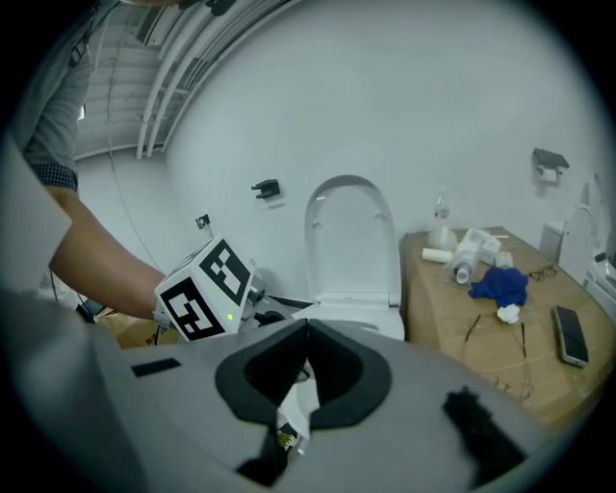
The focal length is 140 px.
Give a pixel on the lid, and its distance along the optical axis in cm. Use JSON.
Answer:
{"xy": [351, 241], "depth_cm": 56.8}

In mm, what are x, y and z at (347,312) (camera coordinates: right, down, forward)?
(153, 275, 558)

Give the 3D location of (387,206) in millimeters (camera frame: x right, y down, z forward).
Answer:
(273, -141, 472)

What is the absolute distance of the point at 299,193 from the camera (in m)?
0.883

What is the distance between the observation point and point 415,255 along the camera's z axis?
0.470m

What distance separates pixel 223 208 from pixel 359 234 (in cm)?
132.8

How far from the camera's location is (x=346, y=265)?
598 mm

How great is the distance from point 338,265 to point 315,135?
0.724m

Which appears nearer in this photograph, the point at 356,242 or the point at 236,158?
the point at 356,242

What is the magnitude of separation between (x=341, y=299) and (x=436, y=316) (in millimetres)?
406

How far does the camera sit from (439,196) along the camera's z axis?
1.536 feet

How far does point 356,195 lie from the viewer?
0.525m

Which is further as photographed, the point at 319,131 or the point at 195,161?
the point at 195,161

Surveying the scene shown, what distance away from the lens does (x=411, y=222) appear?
0.653m

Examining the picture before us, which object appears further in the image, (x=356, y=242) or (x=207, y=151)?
(x=207, y=151)

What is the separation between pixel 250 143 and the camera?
89.7 centimetres

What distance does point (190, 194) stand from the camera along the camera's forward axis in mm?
1547

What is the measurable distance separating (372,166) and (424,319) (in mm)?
691
